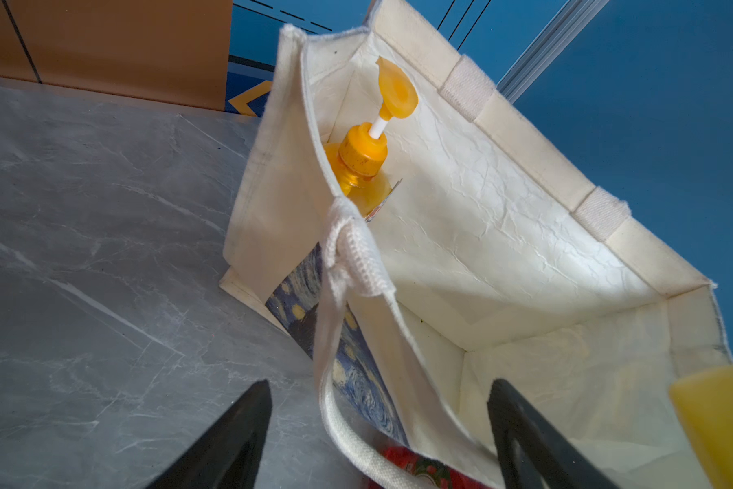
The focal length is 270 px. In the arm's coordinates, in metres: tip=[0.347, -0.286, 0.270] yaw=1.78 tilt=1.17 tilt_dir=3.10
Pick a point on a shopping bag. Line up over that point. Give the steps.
Shopping bag: at (503, 274)
Going straight down, the gripper lands at: (254, 433)
Gap right in the image: about 0.204 m
Gap up in the image: about 0.140 m
Image right, in the arm's axes = (cos(yaw), sin(yaw)) = (cos(1.78), sin(1.78)) = (-0.208, 0.978)
Image up, in the arm's axes = (-sin(yaw), cos(yaw)) = (-0.978, -0.208)
Move = gap right * image right + gap up * image up = 0.204 * (-0.208, 0.978) + 0.140 * (-0.978, -0.208) = (-0.179, 0.170) m
Target = tip + move = (0.347, -0.286) + (-0.179, 0.170) = (0.168, -0.116) m
Length of the move = sqrt((-0.179)^2 + 0.170^2) = 0.247 m
Lined up before moving (within 0.02 m)? 0.247 >= 0.02, so no
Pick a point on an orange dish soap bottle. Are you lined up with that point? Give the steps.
Orange dish soap bottle: at (356, 158)
Going straight down, the gripper lands at: (254, 433)
Gap right in the image: about -0.001 m
Gap up in the image: about 0.161 m
Image right, in the arm's axes = (cos(yaw), sin(yaw)) = (cos(1.78), sin(1.78)) = (-0.208, 0.978)
Image up, in the arm's axes = (-sin(yaw), cos(yaw)) = (-0.978, -0.208)
Move = gap right * image right + gap up * image up = -0.001 * (-0.208, 0.978) + 0.161 * (-0.978, -0.208) = (-0.157, -0.034) m
Target = tip + move = (0.347, -0.286) + (-0.157, -0.034) = (0.190, -0.320) m
Length of the move = sqrt((-0.157)^2 + (-0.034)^2) = 0.161 m
Lined up (within 0.02 m)? 0.161 >= 0.02, so no
